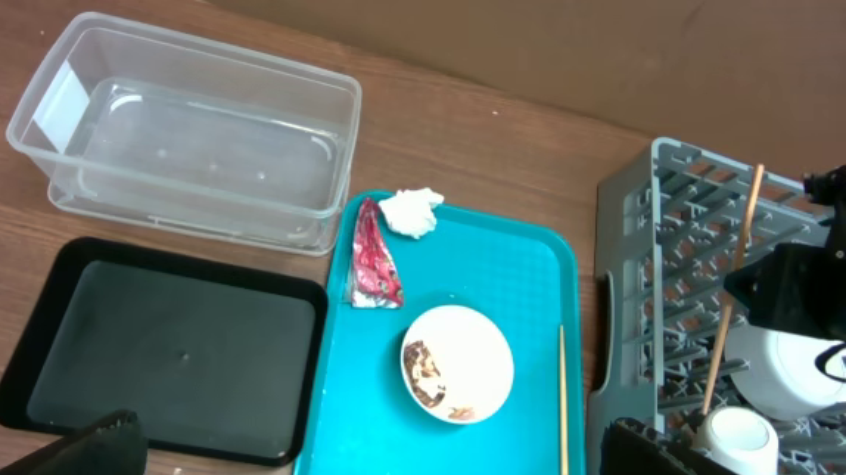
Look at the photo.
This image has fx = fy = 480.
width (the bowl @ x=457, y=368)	12.1 cm.
